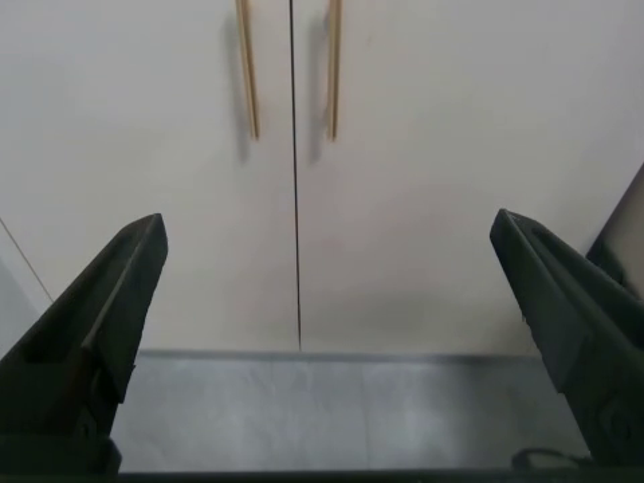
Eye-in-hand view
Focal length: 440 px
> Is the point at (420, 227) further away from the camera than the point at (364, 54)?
yes
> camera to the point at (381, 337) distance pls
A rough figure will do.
approximately 79 cm
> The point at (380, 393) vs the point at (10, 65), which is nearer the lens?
the point at (10, 65)
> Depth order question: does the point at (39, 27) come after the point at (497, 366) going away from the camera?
no
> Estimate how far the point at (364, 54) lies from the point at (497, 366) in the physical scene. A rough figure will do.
approximately 74 cm
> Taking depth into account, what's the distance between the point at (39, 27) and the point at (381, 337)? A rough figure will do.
approximately 66 cm
